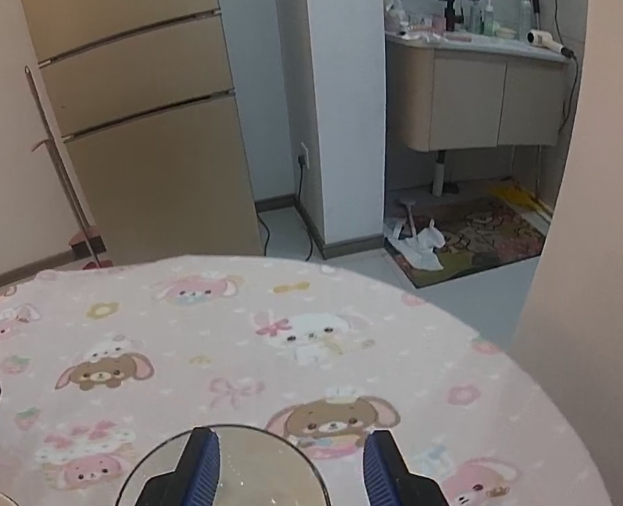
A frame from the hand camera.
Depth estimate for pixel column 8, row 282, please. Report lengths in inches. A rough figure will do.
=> 68 in
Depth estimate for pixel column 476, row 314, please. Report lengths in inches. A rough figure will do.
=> 54 in
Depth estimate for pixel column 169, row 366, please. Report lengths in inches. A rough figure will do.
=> 13 in
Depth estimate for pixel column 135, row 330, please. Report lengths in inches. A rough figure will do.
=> 15 in
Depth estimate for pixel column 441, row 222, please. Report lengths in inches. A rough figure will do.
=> 72 in
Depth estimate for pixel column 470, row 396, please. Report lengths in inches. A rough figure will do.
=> 12 in
